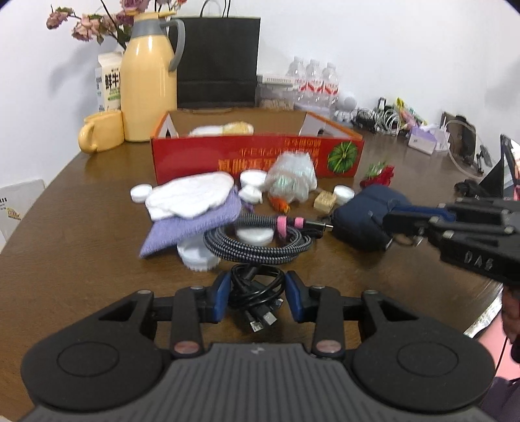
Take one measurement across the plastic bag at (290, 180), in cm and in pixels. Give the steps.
Actual size ≈ 6.3 cm
Edge pixels: (290, 202), (292, 152)
Apparent size = √((292 − 290)² + (202 − 152)²) = 50 px
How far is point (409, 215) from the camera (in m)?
0.174
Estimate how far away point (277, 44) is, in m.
0.650
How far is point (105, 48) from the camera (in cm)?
50.6
